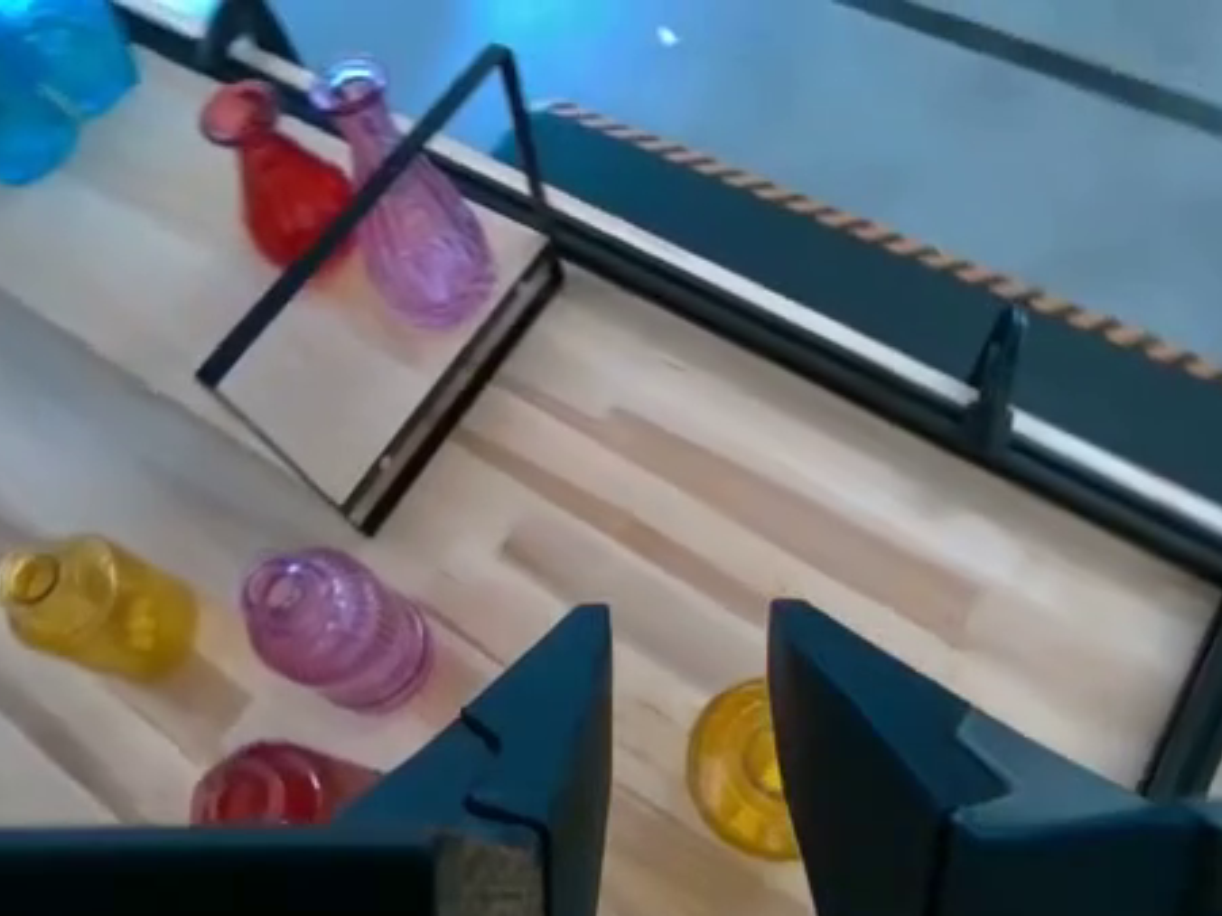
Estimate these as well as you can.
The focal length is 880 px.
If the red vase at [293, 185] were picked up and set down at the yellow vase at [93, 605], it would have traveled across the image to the left.
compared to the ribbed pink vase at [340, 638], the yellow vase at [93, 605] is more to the left in this shot.
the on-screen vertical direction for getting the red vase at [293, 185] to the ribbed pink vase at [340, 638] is down
